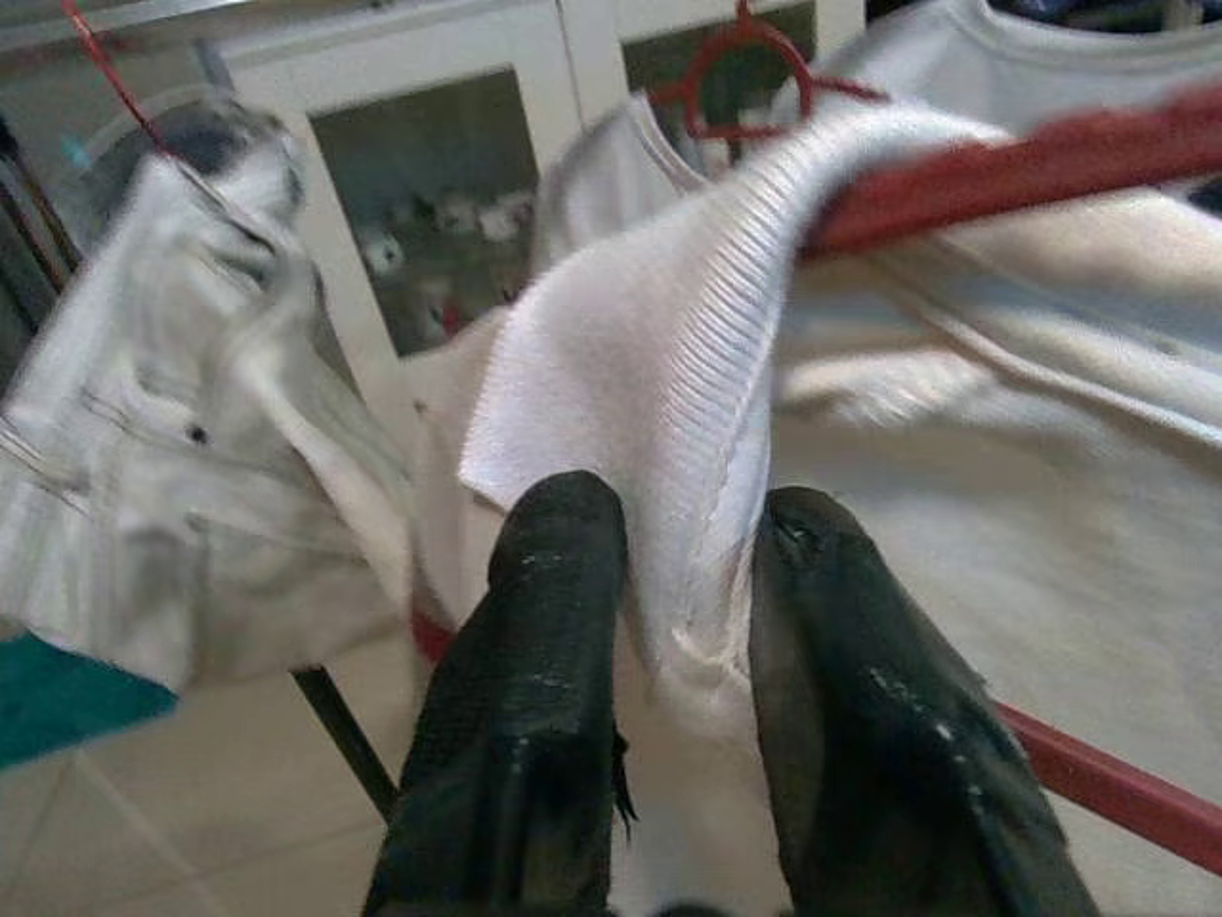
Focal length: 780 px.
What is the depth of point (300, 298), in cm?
39.1
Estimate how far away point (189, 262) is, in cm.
35.0
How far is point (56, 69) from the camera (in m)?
0.38
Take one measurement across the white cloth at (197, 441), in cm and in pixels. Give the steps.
True span ~ 28.4 cm
Opposite edges: (178, 167), (214, 677)
Apparent span = sqrt((214 - 178)**2 + (677 - 167)**2) = 511 px
